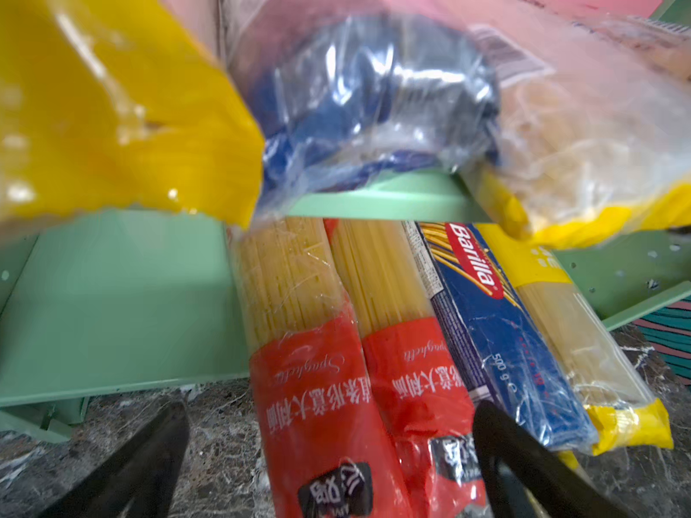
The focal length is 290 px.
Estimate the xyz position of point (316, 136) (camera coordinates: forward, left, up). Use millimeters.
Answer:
(61, 6, 24)

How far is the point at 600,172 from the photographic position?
7.4 cm

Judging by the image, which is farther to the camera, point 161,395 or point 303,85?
point 161,395

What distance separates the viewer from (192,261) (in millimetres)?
223

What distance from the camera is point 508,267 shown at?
0.958ft

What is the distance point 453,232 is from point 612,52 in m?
0.171

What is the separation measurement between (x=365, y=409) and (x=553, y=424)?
0.124m

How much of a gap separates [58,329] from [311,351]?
15.8 centimetres

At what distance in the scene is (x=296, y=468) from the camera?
0.136 metres

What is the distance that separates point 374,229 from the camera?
24.9cm

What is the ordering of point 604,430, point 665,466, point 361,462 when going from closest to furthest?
point 361,462 < point 604,430 < point 665,466

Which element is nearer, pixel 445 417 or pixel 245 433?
pixel 445 417

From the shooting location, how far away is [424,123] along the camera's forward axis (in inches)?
2.63

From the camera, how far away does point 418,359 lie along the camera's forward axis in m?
0.184

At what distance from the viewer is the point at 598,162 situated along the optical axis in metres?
0.074

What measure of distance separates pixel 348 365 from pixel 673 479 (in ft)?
1.635

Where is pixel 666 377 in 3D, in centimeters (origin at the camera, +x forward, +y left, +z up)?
(49.3, -50.0, -17.3)
